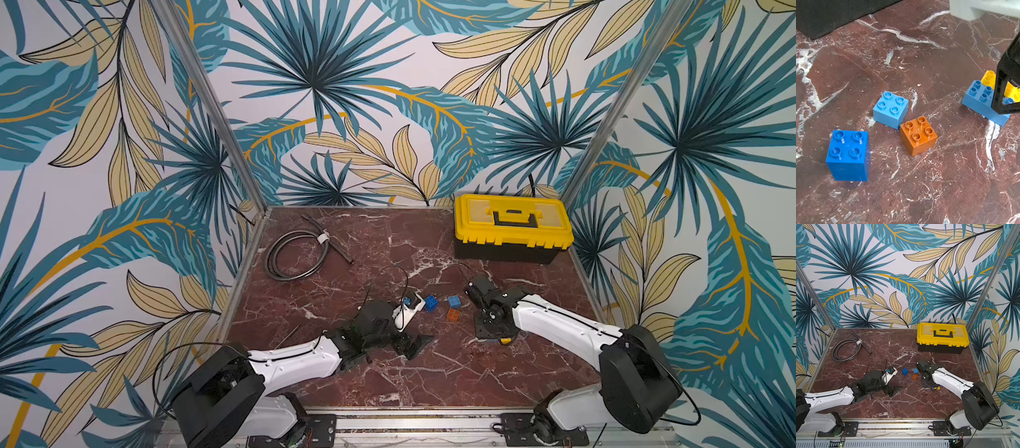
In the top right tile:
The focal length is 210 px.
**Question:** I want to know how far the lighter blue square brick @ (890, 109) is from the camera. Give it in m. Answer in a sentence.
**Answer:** The lighter blue square brick @ (890, 109) has a depth from the camera of 0.24 m.

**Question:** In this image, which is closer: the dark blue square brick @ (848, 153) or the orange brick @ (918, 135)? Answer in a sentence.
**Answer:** Looking at the dark blue square brick @ (848, 153) and the orange brick @ (918, 135), what sits nearer the lens is the dark blue square brick.

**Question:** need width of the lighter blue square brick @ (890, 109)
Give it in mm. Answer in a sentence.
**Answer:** Width-wise, the lighter blue square brick @ (890, 109) comes in at 36 mm.

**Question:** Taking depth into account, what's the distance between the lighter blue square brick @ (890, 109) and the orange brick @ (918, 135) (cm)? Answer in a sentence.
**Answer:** The Euclidean distance from the lighter blue square brick @ (890, 109) to the orange brick @ (918, 135) measures 4 cm.

